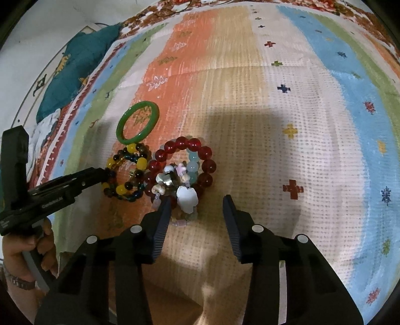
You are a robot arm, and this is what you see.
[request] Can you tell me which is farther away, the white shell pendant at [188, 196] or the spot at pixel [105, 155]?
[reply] the spot at pixel [105, 155]
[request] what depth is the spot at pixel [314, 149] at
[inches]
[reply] 4.5 inches
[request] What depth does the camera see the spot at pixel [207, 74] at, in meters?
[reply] 0.194 meters
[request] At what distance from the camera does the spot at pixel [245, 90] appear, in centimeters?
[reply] 16.2 centimeters
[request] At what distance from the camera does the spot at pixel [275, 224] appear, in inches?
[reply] 4.2 inches
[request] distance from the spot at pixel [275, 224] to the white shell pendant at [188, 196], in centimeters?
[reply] 7.5 centimeters
